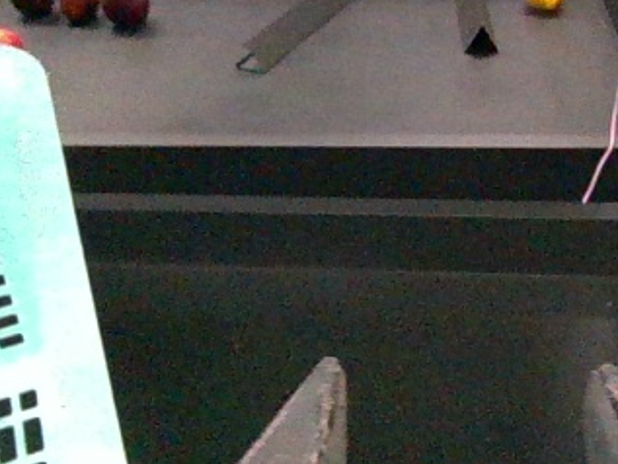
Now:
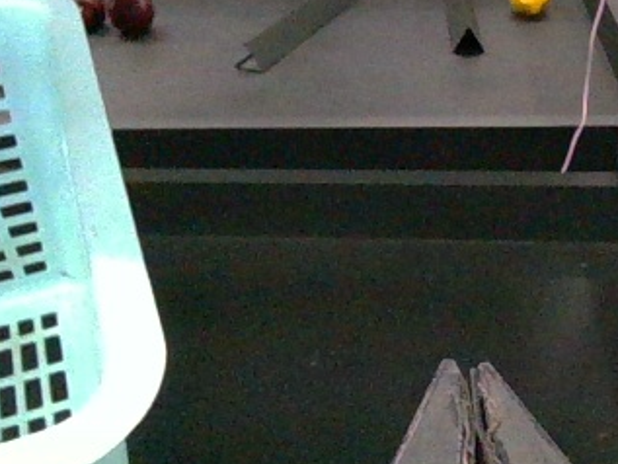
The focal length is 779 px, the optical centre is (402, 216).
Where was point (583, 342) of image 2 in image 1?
hidden
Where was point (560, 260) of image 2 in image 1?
[584, 296]
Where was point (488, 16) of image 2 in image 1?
[501, 11]
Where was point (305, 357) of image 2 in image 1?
hidden
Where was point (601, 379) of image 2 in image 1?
out of view
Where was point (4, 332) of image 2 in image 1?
out of view
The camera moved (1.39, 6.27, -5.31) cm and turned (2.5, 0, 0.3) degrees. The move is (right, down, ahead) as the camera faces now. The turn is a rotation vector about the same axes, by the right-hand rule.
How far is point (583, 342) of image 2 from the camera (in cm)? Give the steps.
In image 1: hidden, so can't triangulate
Estimated depth ≈ 68.6 cm
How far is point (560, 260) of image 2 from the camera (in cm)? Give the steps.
In image 1: (584, 296)
Lens distortion: small
Without the rotation = (584, 296) rotated by (-2.5, 0, -0.3) degrees = (585, 330)
Shift in y = 330 - 260 = 70 px
Pixels from centre = 330 - 216 = 114 px
Depth = (focal length × move down - pixels from centre × move ahead) / shift = (779 × 6.27 - 114 × (-5.31)) / 70 = (4884.33 - (-605.34)) / 70 = 5489.67 / 70 = 78.4 cm
